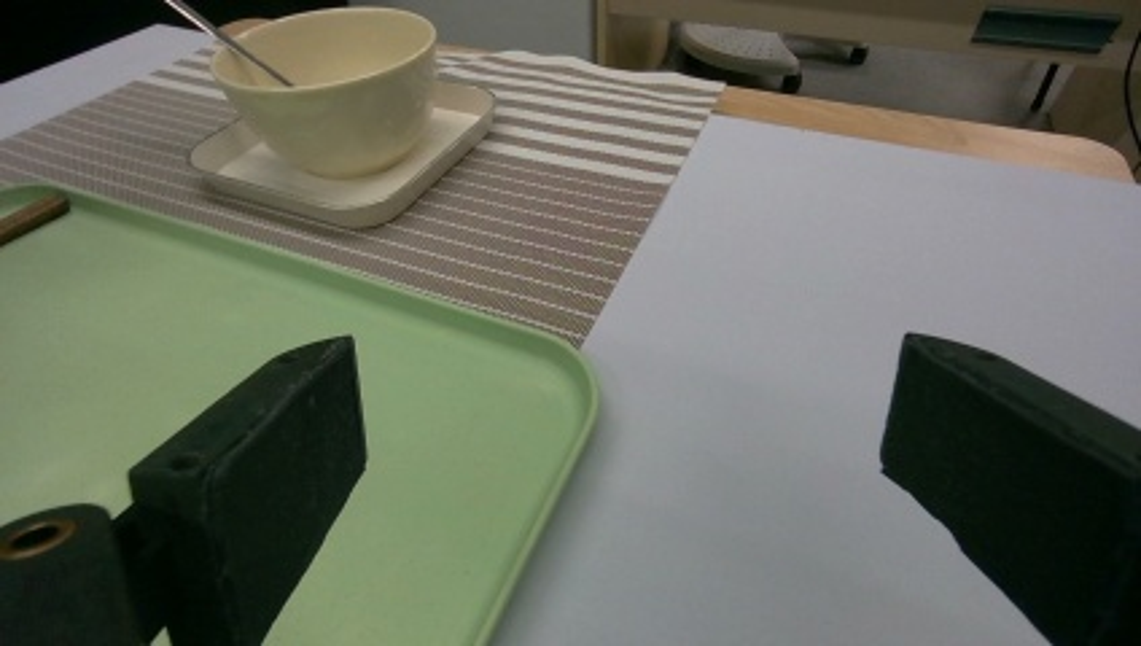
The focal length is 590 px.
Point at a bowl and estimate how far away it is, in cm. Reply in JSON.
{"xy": [343, 122], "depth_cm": 30.0}
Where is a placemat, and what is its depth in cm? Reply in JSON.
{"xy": [518, 235], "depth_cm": 30.5}
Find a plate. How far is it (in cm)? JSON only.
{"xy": [359, 203], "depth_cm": 32.5}
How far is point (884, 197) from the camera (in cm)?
31.7
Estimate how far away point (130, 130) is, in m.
0.40
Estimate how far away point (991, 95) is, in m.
1.67
